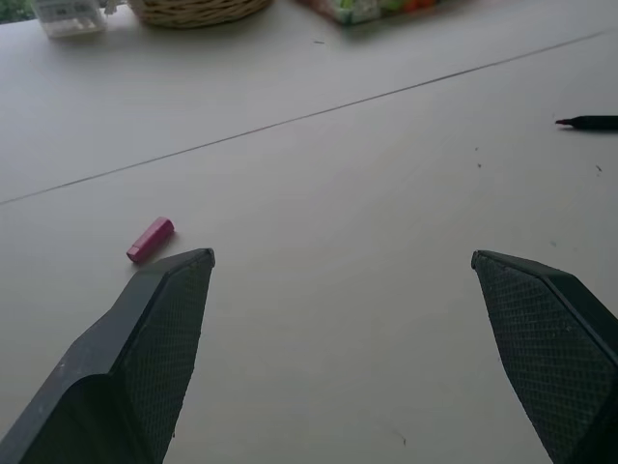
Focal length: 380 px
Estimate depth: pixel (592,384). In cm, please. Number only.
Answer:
6.1
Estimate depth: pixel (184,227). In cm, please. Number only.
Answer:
24.8
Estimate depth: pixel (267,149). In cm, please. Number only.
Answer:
29.9
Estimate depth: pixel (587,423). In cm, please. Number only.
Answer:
6.2
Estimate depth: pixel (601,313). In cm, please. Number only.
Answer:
6.6
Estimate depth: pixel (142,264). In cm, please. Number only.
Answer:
23.0
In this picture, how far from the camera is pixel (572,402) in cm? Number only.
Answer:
6.5
